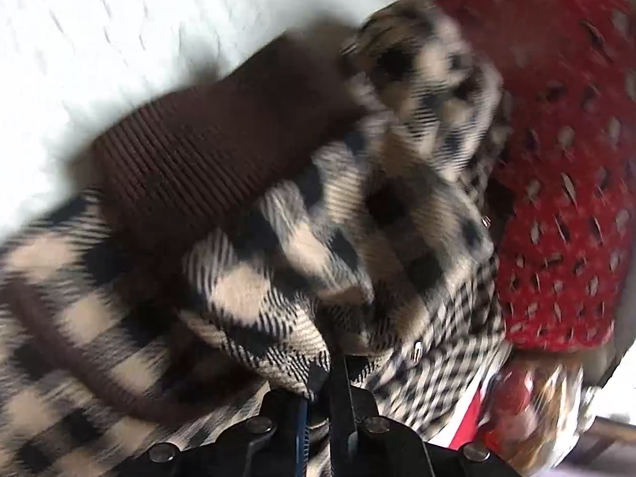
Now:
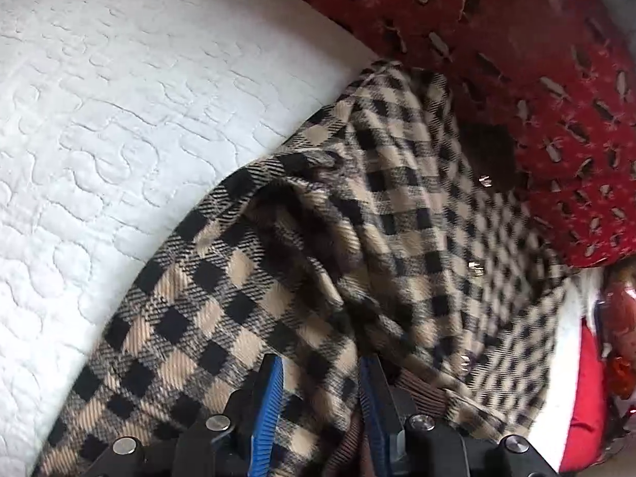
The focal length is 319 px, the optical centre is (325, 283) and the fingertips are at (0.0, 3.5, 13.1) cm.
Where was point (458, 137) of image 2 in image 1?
[489, 178]
